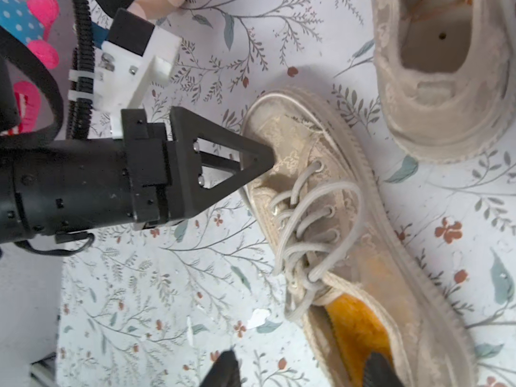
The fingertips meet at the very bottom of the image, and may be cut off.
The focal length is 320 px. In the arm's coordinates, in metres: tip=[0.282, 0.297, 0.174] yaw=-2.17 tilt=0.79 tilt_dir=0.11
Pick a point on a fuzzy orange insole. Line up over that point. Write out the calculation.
Fuzzy orange insole: pixel (360, 333)
Where the gripper would land: (410, 299)
Error right in the image ≈ -0.039 m
Error up in the image ≈ -0.029 m
Image right, in the arm's axes = (cos(yaw), sin(yaw)) = (cos(-2.17), sin(-2.17)) = (-0.564, -0.826)
Image up, in the arm's axes = (-sin(yaw), cos(yaw)) = (0.826, -0.564)
Move = error right × image right + error up × image up = -0.039 × (-0.564, -0.826) + (-0.029) × (0.826, -0.564) = (-0.002, 0.049) m
New position = tip + move = (0.282, 0.297) + (-0.002, 0.049) = (0.280, 0.346) m
Length of the move = √((-0.002)² + 0.049²) = 0.049 m
Already lined up (within 0.02 m)? 0.049 ≥ 0.02, so no
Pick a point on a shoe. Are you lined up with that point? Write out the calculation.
Shoe: pixel (363, 300)
Where the gripper would land: (410, 299)
Error right in the image ≈ -0.024 m
Error up in the image ≈ -0.001 m
Image right, in the arm's axes = (cos(yaw), sin(yaw)) = (cos(-2.17), sin(-2.17)) = (-0.564, -0.826)
Image up, in the arm's axes = (-sin(yaw), cos(yaw)) = (0.826, -0.564)
Move = error right × image right + error up × image up = -0.024 × (-0.564, -0.826) + (-0.001) × (0.826, -0.564) = (0.013, 0.020) m
New position = tip + move = (0.282, 0.297) + (0.013, 0.020) = (0.295, 0.317) m
Length of the move = √(0.013² + 0.020²) = 0.024 m
Lined up (within 0.02 m)? 0.024 ≥ 0.02, so no
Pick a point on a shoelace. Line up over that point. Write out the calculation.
Shoelace: pixel (293, 221)
Where the gripper would land: (410, 299)
Error right in the image ≈ -0.069 m
Error up in the image ≈ 0.044 m
Image right, in the arm's axes = (cos(yaw), sin(yaw)) = (cos(-2.17), sin(-2.17)) = (-0.564, -0.826)
Image up, in the arm's axes = (-sin(yaw), cos(yaw)) = (0.826, -0.564)
Move = error right × image right + error up × image up = -0.069 × (-0.564, -0.826) + 0.044 × (0.826, -0.564) = (0.075, 0.032) m
New position = tip + move = (0.282, 0.297) + (0.075, 0.032) = (0.357, 0.329) m
Length of the move = √(0.075² + 0.032²) = 0.082 m
Already lined up (within 0.02 m)? 0.082 ≥ 0.02, so no
